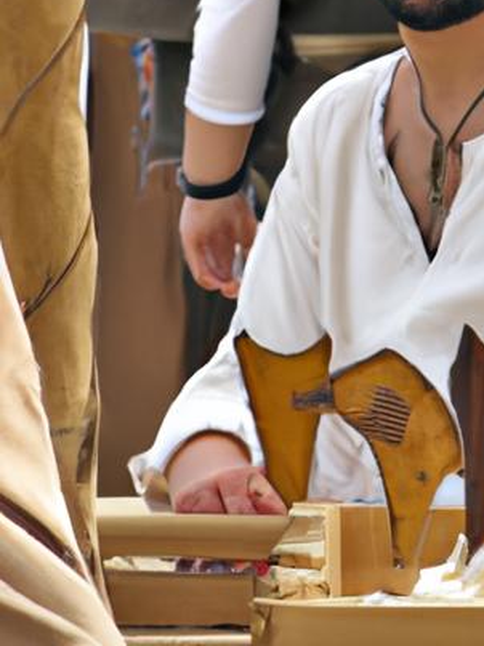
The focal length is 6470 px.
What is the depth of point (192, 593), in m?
4.525
